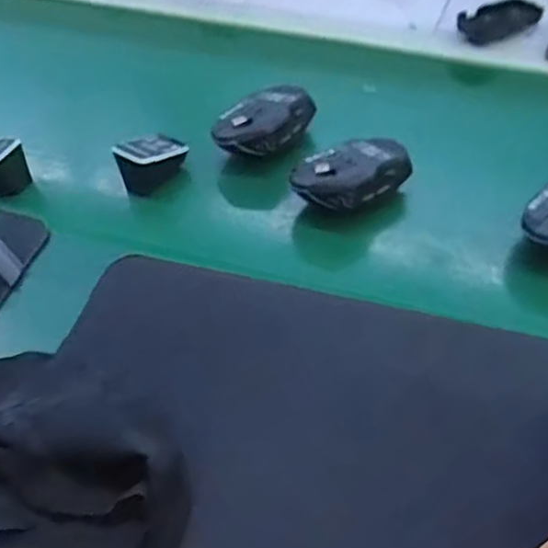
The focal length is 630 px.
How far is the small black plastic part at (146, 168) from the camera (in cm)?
60.3
